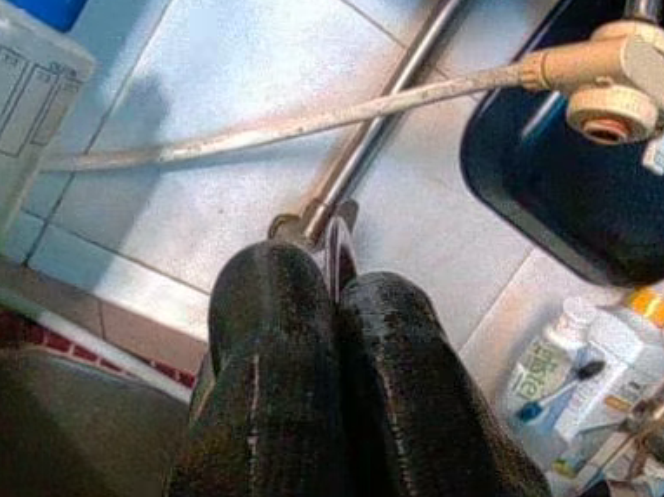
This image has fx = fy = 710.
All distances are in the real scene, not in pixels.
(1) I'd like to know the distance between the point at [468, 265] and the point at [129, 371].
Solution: approx. 31.7 cm
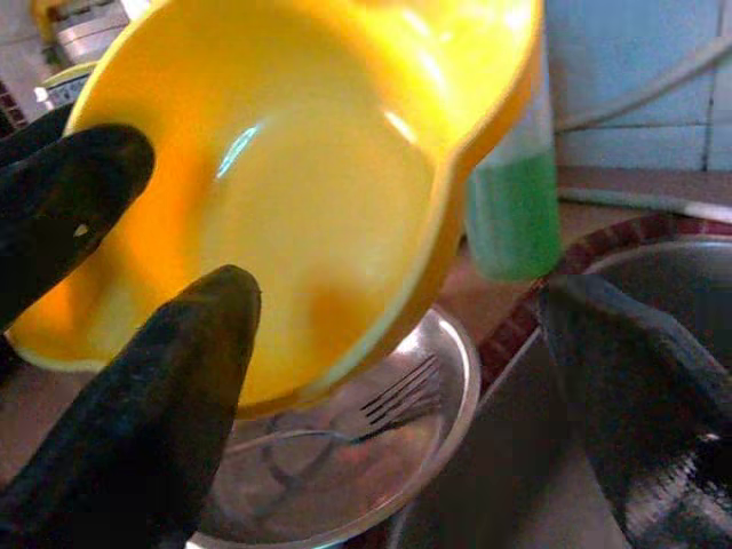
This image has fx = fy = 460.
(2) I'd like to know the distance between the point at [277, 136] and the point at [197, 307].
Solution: approx. 9.4 cm
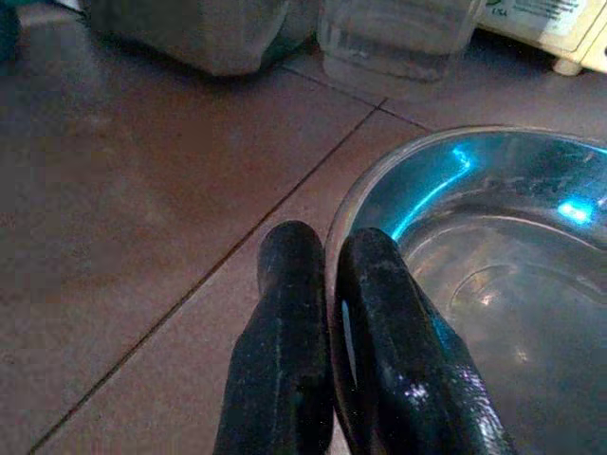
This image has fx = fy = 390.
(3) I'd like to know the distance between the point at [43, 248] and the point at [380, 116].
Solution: approx. 16.9 cm
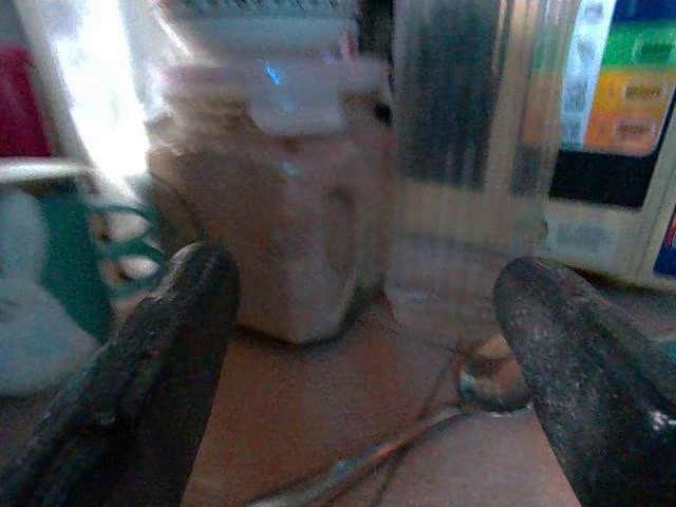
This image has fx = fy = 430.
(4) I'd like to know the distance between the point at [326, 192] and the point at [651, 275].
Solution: approx. 20.2 cm
